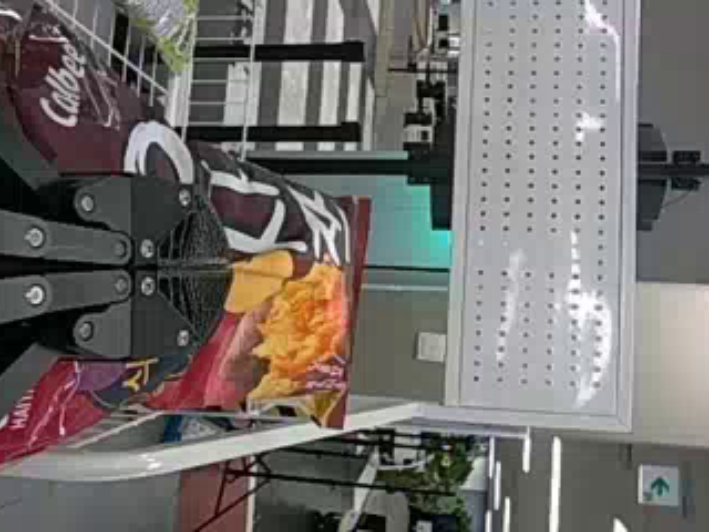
Input: Of pixel x=568, y=411 and pixel x=656, y=291, which lies nearer to the camera?
Output: pixel x=568, y=411
Input: Report the point-to-point distance between pixel x=659, y=302 and pixel x=568, y=411. I need it in millimetres. No need to be exact. Just the number.
Output: 1833
Input: Tell me if pixel x=508, y=167 is nearer to the camera than 300 mm. Yes or no?
Output: no
Input: I need to know which is nearer the camera, pixel x=566, y=451 or pixel x=517, y=80.
Output: pixel x=517, y=80
Input: How far back from the lens is pixel x=601, y=251? I need it in millimetres. No need to be exact. Just the number.
Output: 492
